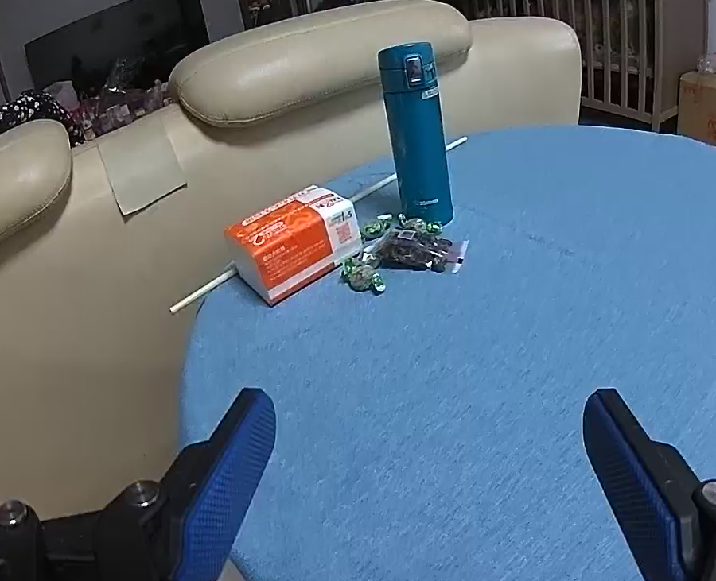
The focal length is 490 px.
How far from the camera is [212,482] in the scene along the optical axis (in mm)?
87

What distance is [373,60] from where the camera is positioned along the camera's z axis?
0.716m

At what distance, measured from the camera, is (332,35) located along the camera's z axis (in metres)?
0.685

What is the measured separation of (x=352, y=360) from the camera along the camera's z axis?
17.33 inches

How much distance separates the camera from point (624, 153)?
673 millimetres

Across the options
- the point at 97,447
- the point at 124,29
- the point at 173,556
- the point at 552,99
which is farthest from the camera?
the point at 124,29

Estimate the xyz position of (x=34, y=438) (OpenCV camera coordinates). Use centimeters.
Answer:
(-56.8, 25.7, 68.4)

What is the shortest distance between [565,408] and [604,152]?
1.707 ft

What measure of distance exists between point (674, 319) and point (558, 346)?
0.120 meters

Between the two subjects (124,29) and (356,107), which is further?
(124,29)

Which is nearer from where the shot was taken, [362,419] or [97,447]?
[362,419]

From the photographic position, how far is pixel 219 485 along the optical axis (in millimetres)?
90

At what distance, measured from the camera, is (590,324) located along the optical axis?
40.7 centimetres

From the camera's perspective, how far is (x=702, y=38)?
178.9cm

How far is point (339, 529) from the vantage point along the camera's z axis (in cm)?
30.7

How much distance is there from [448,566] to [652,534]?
0.782 feet

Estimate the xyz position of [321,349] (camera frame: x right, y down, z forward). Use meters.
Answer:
(-0.036, 0.056, 0.463)

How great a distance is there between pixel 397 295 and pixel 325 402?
15.0cm

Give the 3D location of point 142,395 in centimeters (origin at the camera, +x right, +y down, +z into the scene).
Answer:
(-37.6, 18.1, 77.3)

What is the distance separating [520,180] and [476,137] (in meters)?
0.197

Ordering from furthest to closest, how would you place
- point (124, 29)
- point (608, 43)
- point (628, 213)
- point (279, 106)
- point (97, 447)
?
point (124, 29), point (608, 43), point (97, 447), point (279, 106), point (628, 213)

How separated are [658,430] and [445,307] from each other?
9.18 inches
